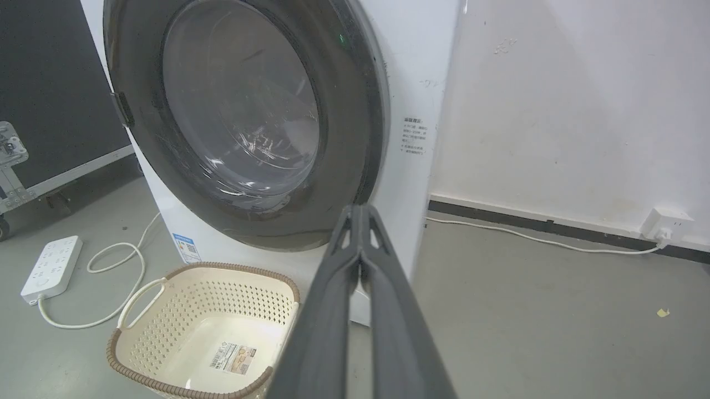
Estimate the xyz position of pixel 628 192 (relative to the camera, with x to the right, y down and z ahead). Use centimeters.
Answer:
(81.0, -1.9, 75.9)

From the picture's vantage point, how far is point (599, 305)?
0.666 m

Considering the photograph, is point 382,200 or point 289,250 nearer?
point 382,200

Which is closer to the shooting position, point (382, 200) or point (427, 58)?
point (427, 58)

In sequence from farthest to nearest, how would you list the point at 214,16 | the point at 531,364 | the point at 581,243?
1. the point at 581,243
2. the point at 531,364
3. the point at 214,16

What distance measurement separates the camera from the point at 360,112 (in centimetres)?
30.9

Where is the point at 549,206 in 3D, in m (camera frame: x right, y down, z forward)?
(0.627, 0.026, 0.850)

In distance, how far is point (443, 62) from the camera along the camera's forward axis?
0.959ft

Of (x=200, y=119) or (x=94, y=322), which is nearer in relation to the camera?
(x=200, y=119)

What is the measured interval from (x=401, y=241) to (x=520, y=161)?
600 millimetres

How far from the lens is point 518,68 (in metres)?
0.699

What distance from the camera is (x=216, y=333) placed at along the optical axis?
0.605m

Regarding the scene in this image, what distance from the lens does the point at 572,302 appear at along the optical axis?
2.223 ft

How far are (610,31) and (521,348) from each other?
2.505 ft

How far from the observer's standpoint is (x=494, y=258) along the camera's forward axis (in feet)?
2.670

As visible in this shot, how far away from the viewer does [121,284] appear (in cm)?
73.1

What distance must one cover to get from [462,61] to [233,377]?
931mm

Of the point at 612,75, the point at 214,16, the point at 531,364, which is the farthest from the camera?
the point at 612,75

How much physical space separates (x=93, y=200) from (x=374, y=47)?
138.1 cm

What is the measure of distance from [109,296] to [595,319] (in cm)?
124.4

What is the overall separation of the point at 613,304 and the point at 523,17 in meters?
0.765

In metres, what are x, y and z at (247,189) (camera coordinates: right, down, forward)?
(-0.199, -0.016, 0.514)

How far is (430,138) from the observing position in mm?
336
